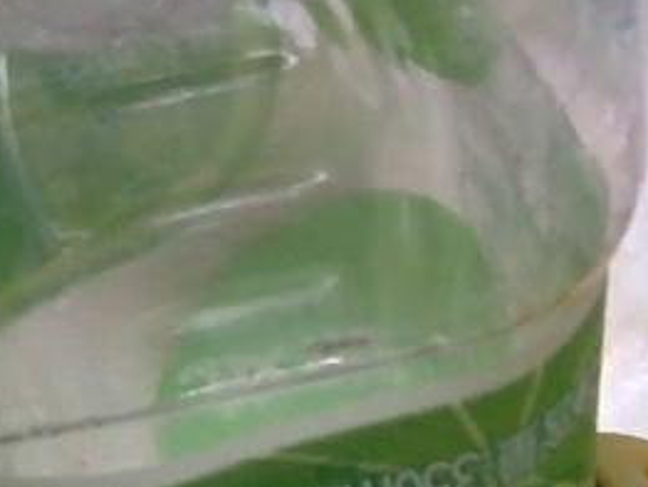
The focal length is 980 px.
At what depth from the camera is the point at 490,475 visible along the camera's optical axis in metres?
0.07

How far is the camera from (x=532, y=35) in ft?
0.42

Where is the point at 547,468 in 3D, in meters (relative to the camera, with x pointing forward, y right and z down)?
(0.070, 0.015, 0.015)

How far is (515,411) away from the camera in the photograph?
67mm

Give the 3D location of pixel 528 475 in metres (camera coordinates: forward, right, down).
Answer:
(0.069, 0.014, 0.015)

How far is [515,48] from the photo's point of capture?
0.417ft

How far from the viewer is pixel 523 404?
6.7cm

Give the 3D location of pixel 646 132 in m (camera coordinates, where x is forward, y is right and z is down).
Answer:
(0.140, 0.046, -0.016)

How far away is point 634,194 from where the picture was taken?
0.14 metres

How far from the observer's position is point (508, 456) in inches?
2.64

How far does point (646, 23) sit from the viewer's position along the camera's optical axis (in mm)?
130

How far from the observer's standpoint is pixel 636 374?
166mm
